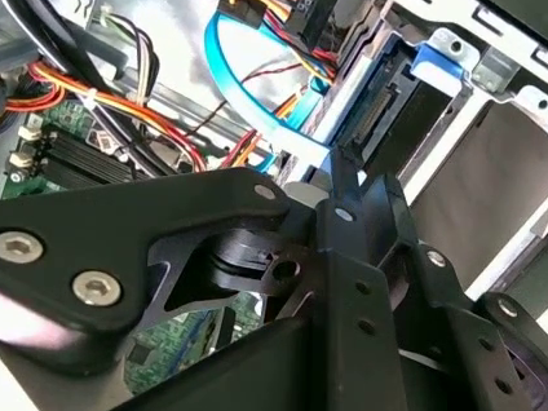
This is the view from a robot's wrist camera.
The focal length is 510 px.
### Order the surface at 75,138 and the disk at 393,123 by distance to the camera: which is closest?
The disk at 393,123.

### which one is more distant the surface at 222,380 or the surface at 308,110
The surface at 308,110.

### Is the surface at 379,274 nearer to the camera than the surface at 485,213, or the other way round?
The surface at 379,274.

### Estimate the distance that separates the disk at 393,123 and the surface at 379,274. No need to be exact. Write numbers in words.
Four inches.

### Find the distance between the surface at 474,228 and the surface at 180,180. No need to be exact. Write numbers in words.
Eight inches.

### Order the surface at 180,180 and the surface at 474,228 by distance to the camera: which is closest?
The surface at 180,180.

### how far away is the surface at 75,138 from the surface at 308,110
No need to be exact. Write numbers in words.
Seven inches.

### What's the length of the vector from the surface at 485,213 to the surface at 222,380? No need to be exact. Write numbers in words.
Eight inches.

